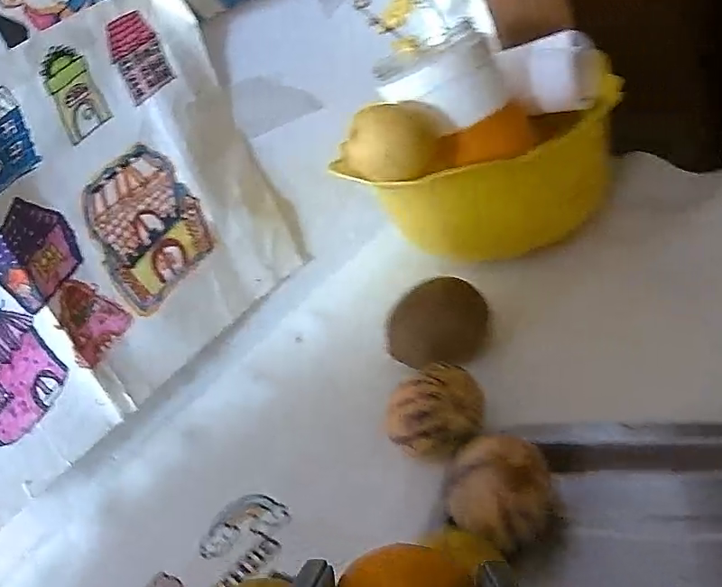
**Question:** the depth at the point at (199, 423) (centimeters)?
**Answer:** About 46.4 cm.

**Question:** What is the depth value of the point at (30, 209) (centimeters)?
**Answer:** 39.3 cm from the camera.

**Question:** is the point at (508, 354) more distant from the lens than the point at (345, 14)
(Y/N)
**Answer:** N

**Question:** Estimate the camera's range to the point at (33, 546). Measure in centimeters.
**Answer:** I'd estimate 41.7 cm.

